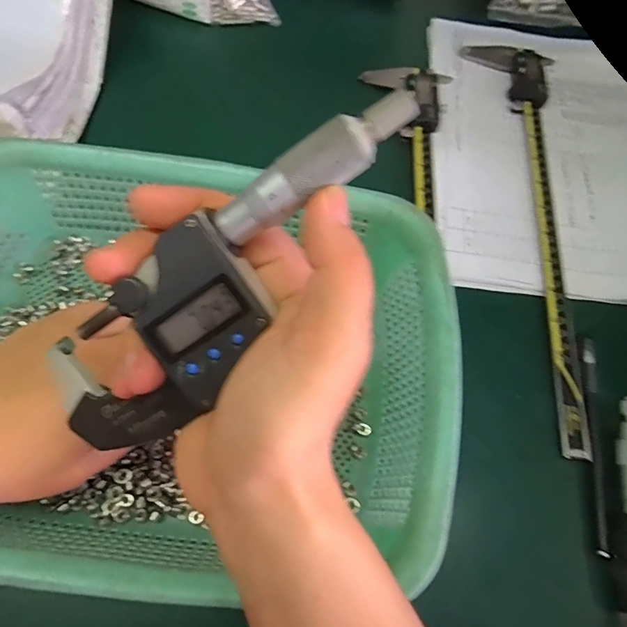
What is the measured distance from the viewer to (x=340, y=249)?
5.42 inches

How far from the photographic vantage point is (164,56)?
0.446 meters

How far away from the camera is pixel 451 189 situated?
1.244 feet

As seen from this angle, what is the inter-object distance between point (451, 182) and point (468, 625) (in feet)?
1.133

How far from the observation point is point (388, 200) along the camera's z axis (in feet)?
0.893

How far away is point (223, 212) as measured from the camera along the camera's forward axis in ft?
0.504

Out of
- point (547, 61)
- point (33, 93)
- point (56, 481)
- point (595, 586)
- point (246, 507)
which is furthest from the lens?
point (547, 61)

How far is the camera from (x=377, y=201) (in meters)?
0.275

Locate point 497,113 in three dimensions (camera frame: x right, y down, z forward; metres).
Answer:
(0.165, -0.180, 0.416)

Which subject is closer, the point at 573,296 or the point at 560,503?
the point at 560,503

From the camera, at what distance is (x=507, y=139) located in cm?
40.3

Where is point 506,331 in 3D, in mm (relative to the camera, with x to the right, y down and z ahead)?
(141, 14, 339)

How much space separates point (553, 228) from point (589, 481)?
0.188 metres

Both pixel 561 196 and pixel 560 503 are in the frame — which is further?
pixel 561 196

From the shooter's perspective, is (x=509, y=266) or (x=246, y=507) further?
(x=509, y=266)

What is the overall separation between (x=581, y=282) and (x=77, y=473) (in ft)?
1.170

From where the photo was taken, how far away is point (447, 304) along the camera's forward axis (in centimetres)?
24.9

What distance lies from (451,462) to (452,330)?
0.067m

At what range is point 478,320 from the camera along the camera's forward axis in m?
0.345

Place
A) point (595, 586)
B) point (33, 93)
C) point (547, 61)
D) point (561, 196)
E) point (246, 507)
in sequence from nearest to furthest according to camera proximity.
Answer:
point (246, 507) → point (595, 586) → point (33, 93) → point (561, 196) → point (547, 61)

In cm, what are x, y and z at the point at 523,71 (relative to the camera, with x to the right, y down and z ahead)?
(19.3, -22.2, 42.4)

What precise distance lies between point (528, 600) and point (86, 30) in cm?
55.4

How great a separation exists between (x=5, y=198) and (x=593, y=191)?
0.437m
